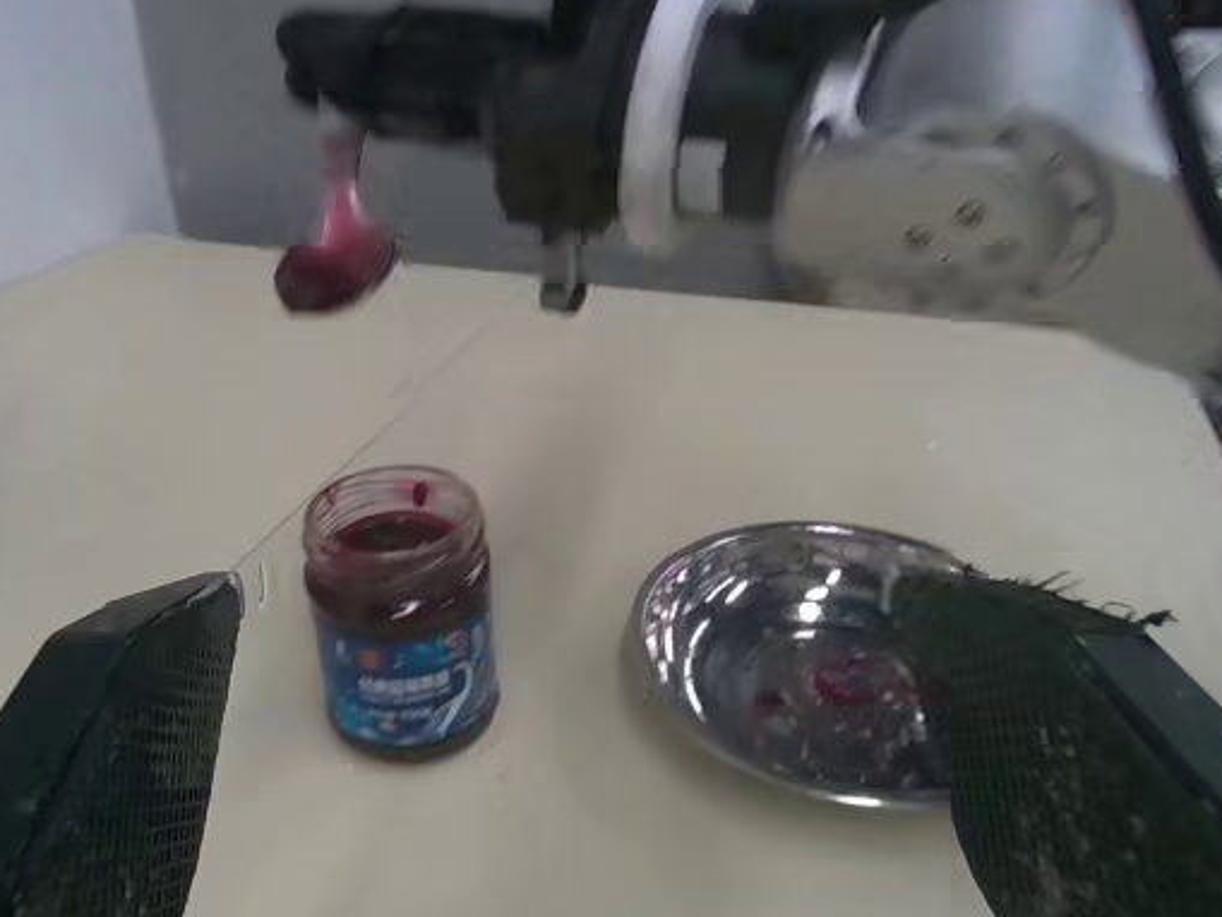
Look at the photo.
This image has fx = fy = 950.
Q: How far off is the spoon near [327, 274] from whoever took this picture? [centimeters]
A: It's about 21.9 centimetres away.
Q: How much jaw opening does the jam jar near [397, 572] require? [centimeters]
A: Approximately 4.9 centimetres.
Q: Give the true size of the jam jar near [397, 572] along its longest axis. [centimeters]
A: It's 8.8 centimetres long.
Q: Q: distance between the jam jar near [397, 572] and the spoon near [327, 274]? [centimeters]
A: That's roughly 7.9 centimetres.
